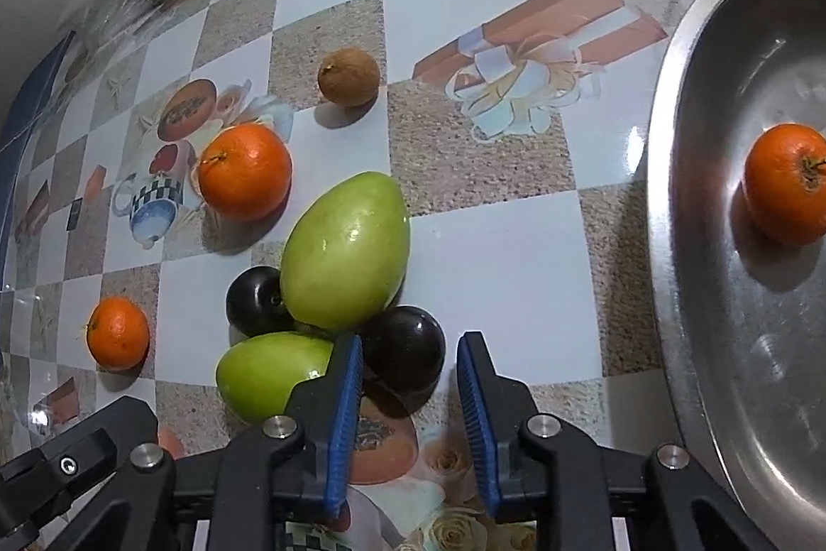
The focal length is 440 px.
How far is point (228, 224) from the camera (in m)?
0.191
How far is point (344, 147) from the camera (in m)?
0.176
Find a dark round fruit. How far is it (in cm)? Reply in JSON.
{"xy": [404, 342], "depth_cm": 12.4}
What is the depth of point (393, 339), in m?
0.126
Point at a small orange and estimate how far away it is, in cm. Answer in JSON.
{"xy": [247, 166], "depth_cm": 15.5}
